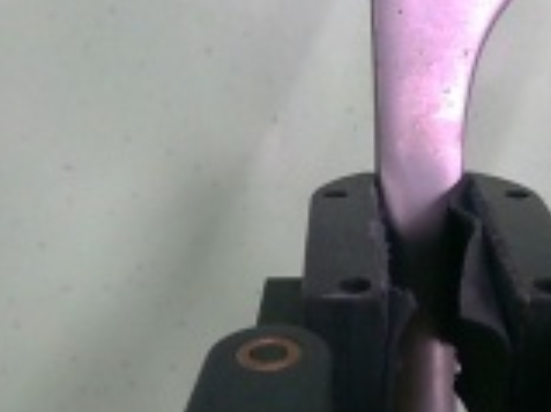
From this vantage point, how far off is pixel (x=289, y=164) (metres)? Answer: I'd estimate 0.140 metres.
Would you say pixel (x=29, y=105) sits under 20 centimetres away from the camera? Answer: yep
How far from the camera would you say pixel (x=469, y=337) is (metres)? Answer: It's about 0.082 metres away.
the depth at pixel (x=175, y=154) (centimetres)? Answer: It's roughly 13.6 centimetres from the lens.
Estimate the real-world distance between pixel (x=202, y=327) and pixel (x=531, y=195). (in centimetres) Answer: 6.1 centimetres
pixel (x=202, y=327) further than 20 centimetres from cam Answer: nope
